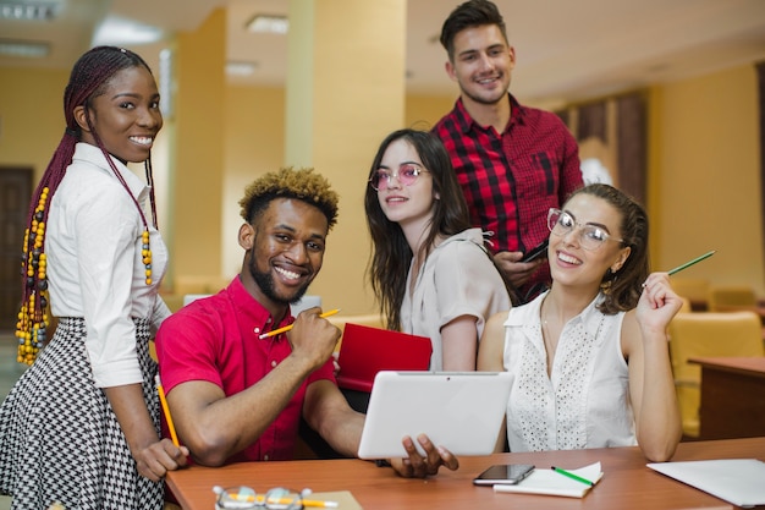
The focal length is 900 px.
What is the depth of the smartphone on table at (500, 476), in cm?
190.3
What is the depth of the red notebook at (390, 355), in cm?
246.1
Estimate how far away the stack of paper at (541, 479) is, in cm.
184.5
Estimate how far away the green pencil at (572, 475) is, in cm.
189.3
